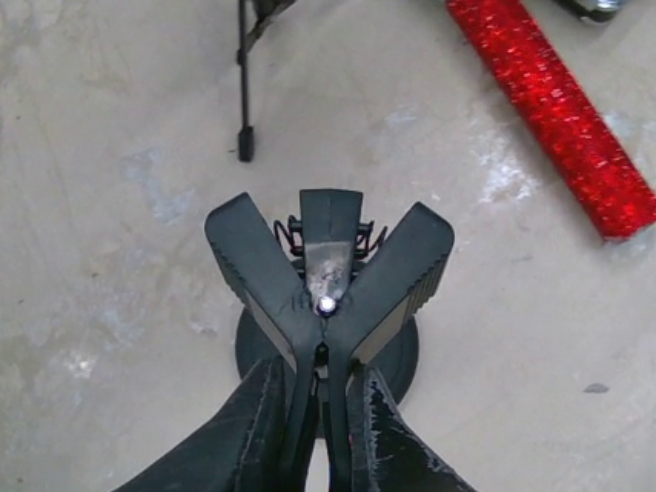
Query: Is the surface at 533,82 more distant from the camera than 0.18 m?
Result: yes
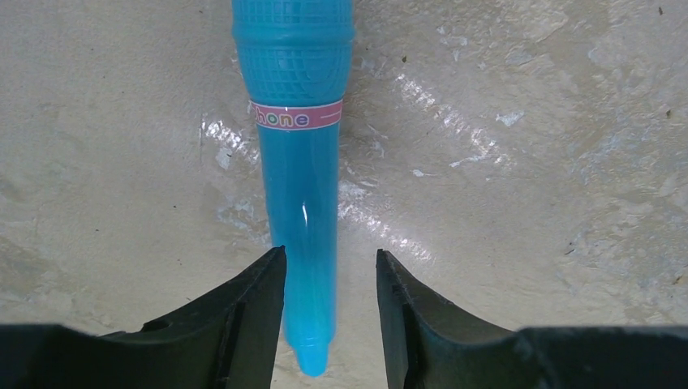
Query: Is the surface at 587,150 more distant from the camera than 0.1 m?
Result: yes
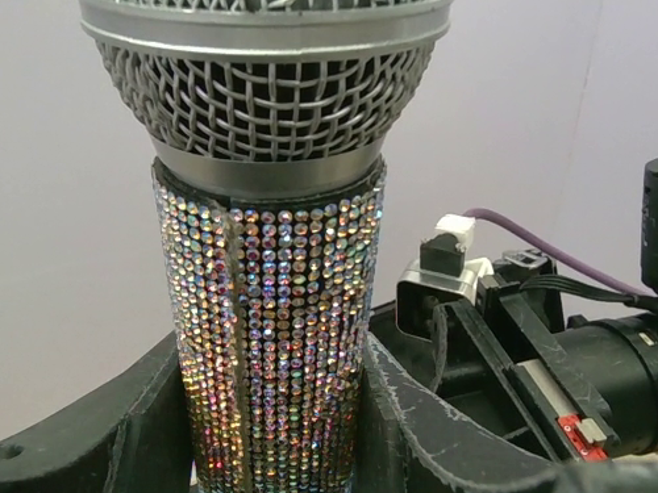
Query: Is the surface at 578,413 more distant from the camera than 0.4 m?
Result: no
